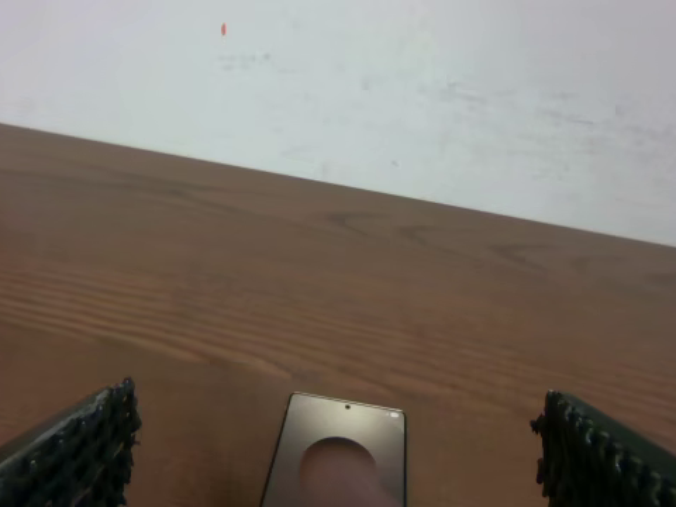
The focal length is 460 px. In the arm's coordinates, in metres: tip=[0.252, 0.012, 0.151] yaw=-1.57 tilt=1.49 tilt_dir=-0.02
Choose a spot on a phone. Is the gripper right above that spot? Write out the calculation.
Phone: pixel (338, 451)
Going straight down, the gripper lands: below the image
Gap right in the image ≈ 0.023 m
Gap up in the image ≈ 0.112 m
Image right, in the arm's axes = (cos(yaw), sin(yaw)) = (cos(-1.57), sin(-1.57)) = (0.001, -1.000)
Image up, in the arm's axes = (-sin(yaw), cos(yaw)) = (1.000, 0.001)
Move = gap right × image right + gap up × image up = 0.023 × (0.001, -1.000) + 0.112 × (1.000, 0.001) = (0.112, -0.023) m
Target = tip + move = (0.252, 0.012) + (0.112, -0.023) = (0.364, -0.011) m
Length of the move = √(0.112² + (-0.023)²) = 0.114 m
Lined up (within 0.02 m)? 0.114 ≥ 0.02, so no
